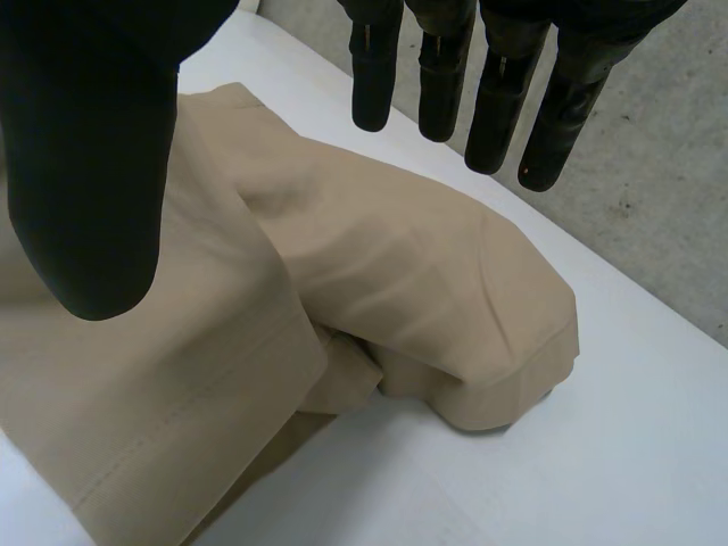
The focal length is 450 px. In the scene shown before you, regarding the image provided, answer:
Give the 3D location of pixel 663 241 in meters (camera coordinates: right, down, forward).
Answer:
(0.409, -0.037, 0.598)

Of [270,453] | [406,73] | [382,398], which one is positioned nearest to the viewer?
[270,453]

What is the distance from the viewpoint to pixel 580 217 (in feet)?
2.14

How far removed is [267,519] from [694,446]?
13.78 inches

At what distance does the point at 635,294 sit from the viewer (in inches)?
23.16

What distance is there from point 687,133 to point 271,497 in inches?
25.21

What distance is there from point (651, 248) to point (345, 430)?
22.51 inches

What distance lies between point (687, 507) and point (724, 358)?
353mm

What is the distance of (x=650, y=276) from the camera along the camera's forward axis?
617mm

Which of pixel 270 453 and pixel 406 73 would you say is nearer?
pixel 270 453

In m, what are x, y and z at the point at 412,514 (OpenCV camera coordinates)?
(0.024, 0.112, 0.203)

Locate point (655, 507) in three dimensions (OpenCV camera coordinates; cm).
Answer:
(18.4, 14.8, 27.6)

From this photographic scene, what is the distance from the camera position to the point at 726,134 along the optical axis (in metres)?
0.54

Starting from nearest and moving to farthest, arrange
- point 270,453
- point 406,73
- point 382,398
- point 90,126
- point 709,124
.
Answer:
point 90,126
point 270,453
point 382,398
point 709,124
point 406,73

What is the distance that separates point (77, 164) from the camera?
65 mm

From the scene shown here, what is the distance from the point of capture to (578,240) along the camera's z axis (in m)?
0.66

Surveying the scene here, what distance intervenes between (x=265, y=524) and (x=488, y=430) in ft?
0.47

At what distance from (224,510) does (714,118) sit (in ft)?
2.18

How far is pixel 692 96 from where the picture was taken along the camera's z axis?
0.55 metres

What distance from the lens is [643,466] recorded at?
0.30 m

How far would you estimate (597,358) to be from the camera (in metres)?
0.39

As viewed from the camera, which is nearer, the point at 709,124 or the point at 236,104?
the point at 236,104
